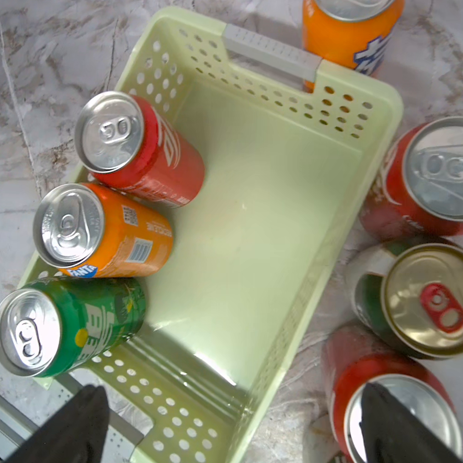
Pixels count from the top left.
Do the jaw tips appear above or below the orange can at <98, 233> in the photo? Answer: below
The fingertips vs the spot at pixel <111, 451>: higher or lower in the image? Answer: higher
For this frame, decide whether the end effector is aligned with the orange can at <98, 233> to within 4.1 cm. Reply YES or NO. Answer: NO
